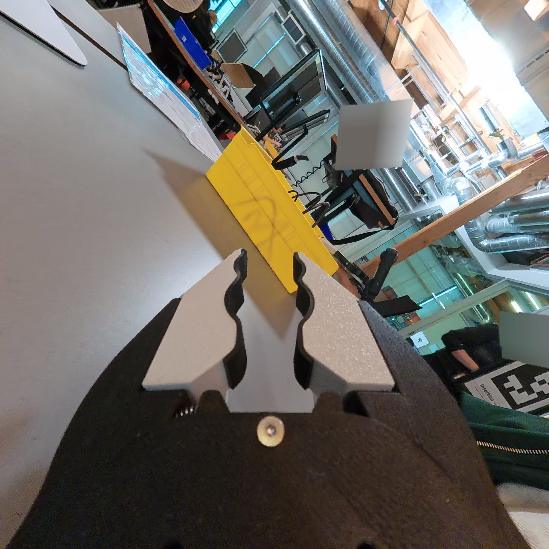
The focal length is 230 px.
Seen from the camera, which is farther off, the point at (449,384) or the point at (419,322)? The point at (419,322)
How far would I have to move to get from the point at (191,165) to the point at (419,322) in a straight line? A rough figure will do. Roughly 166 inches
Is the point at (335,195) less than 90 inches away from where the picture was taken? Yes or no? Yes
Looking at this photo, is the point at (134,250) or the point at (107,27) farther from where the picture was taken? The point at (107,27)
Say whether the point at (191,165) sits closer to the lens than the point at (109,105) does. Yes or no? No
